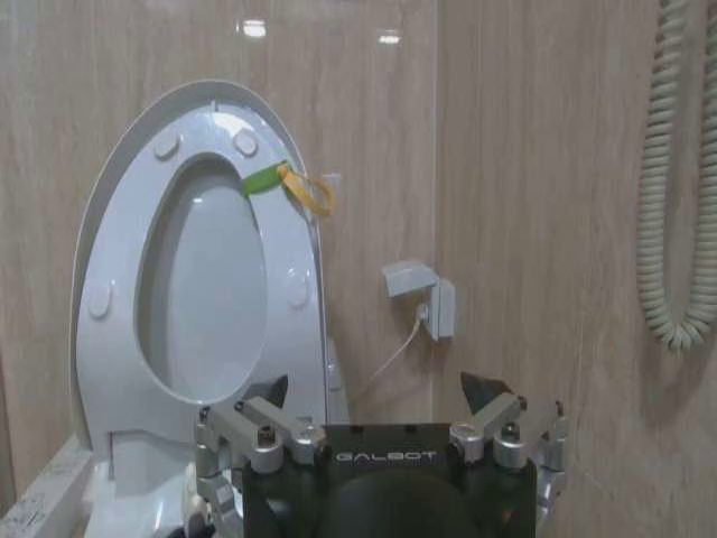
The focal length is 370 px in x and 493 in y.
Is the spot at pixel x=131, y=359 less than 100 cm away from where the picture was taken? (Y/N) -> Y
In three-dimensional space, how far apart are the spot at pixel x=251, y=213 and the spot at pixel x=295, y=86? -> The actual distance between the spot at pixel x=251, y=213 and the spot at pixel x=295, y=86 is close to 346 mm.
